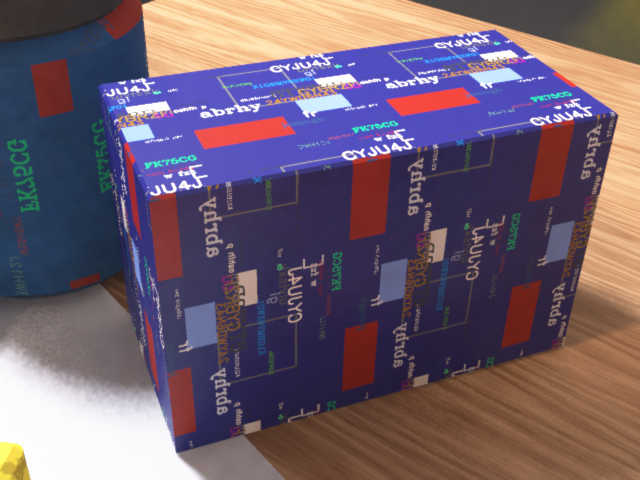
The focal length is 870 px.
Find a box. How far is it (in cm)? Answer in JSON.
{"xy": [348, 223], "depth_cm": 21.2}
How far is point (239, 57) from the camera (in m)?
0.452
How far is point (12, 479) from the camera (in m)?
0.193
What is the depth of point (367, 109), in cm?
22.4
